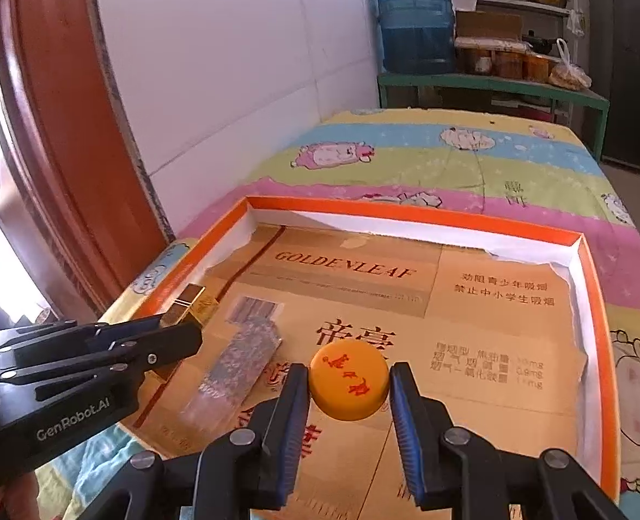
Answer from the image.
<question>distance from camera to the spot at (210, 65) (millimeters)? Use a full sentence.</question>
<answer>The distance from the camera to the spot at (210, 65) is 364 mm.</answer>
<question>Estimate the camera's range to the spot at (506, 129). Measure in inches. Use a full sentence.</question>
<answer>The depth of the spot at (506, 129) is 18.8 in.</answer>
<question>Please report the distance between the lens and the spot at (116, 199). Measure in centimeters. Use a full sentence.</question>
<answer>The camera sees the spot at (116, 199) at a depth of 28.9 cm.</answer>
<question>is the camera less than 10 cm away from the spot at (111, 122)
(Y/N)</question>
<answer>N</answer>
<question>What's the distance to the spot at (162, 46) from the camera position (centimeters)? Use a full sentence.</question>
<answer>Seen from the camera, the spot at (162, 46) lies at a depth of 28.8 cm.</answer>
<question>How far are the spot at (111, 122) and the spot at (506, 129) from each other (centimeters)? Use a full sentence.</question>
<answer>The distance of the spot at (111, 122) from the spot at (506, 129) is about 56.9 cm.</answer>
